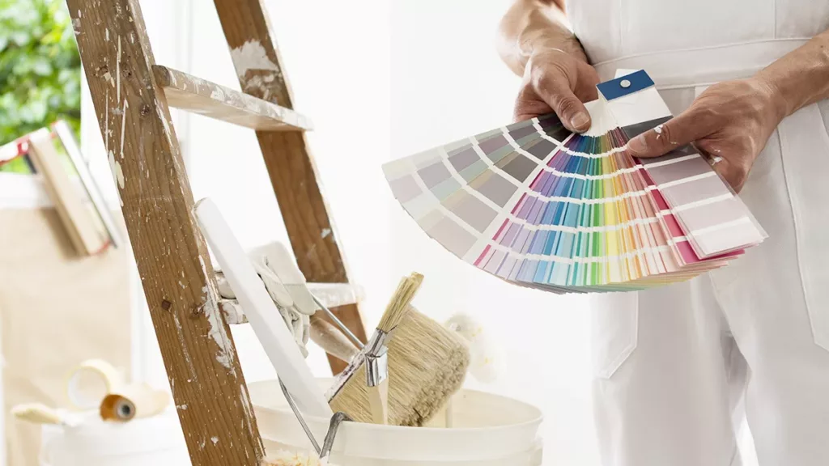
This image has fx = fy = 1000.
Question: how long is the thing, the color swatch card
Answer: around 38cm

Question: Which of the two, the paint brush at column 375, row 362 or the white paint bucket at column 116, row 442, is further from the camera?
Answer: the white paint bucket

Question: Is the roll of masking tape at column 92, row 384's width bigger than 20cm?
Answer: no

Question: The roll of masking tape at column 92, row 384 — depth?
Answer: around 169cm

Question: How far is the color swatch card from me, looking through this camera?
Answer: around 104cm

